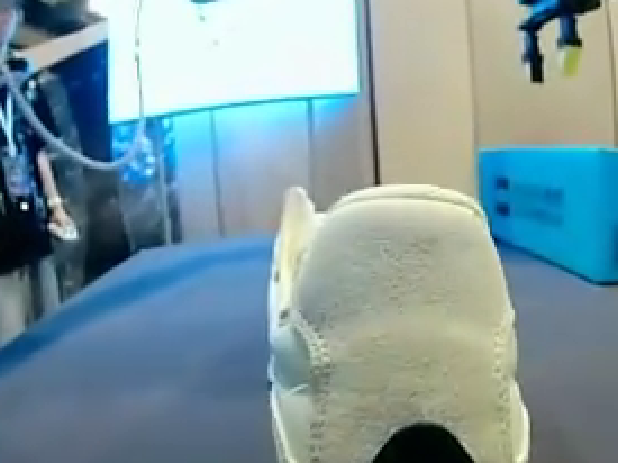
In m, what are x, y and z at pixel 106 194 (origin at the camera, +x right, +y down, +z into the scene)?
(-1.002, -0.216, 2.197)

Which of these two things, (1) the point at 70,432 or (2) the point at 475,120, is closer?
(1) the point at 70,432

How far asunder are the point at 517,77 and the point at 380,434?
250.2 centimetres

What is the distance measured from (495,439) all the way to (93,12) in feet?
11.225

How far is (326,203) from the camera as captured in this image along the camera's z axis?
2.044m

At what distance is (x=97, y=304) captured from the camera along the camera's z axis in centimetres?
56.2

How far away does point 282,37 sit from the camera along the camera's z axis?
1844 millimetres

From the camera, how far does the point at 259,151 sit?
2050 mm

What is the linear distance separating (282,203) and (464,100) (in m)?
1.033

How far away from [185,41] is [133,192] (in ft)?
2.481

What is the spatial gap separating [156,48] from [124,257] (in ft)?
3.293

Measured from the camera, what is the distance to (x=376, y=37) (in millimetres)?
1920

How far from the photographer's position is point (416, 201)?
9.4cm

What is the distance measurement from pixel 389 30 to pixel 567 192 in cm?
171.1

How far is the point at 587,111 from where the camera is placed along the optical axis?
2.162 meters

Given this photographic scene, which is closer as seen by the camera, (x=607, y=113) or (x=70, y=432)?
(x=70, y=432)

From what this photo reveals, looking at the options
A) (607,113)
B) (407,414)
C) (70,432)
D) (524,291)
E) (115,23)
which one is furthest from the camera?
(607,113)

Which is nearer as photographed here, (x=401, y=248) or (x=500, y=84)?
(x=401, y=248)

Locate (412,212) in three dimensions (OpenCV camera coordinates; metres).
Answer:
(0.020, -0.004, 0.093)

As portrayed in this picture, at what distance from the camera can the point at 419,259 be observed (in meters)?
0.091

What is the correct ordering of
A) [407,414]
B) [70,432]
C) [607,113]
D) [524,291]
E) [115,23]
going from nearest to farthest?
1. [407,414]
2. [70,432]
3. [524,291]
4. [115,23]
5. [607,113]

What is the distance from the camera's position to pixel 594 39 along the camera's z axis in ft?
6.890

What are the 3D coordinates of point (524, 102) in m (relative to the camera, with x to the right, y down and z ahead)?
(1.067, -0.710, 2.207)
